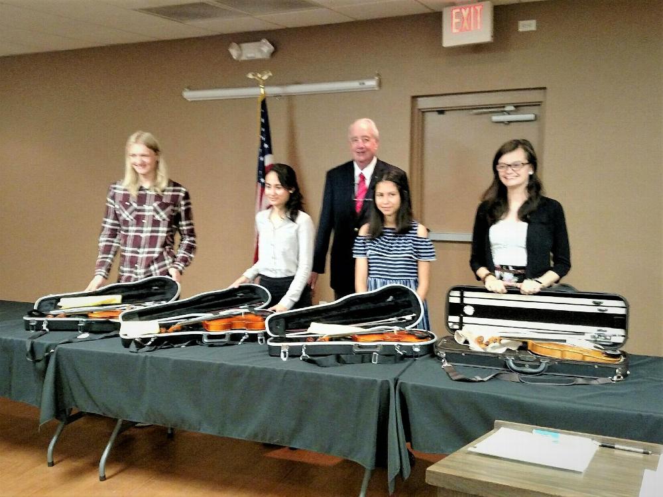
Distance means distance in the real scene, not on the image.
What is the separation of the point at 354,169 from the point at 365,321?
3.61 feet

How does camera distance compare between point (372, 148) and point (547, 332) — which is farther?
point (372, 148)

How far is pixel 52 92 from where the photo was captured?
6160 mm

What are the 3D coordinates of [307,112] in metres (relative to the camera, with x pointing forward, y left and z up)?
(5.08, 0.19, 1.06)

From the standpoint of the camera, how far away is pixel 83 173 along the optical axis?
603 centimetres

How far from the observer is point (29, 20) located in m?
4.89

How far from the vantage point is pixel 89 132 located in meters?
5.98

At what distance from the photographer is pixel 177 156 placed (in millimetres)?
5605

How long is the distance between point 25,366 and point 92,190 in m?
3.60

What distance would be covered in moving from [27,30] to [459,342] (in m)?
4.61

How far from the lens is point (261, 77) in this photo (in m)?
4.96

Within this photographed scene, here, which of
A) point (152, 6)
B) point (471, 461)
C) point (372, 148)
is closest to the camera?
point (471, 461)

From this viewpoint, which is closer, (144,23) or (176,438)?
(176,438)

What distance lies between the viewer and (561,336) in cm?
232

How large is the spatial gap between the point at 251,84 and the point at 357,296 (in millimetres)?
3139

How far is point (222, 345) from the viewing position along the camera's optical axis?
254 cm

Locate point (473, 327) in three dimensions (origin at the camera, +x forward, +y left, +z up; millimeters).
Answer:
(2402, -523, -290)

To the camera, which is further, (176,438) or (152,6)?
(152,6)

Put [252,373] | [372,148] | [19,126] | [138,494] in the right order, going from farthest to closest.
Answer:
1. [19,126]
2. [372,148]
3. [138,494]
4. [252,373]

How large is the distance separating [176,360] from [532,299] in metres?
1.32

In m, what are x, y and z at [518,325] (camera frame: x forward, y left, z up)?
(2.39, -0.69, -0.28)

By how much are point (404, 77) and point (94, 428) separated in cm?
309

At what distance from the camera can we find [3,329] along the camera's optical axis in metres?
2.84
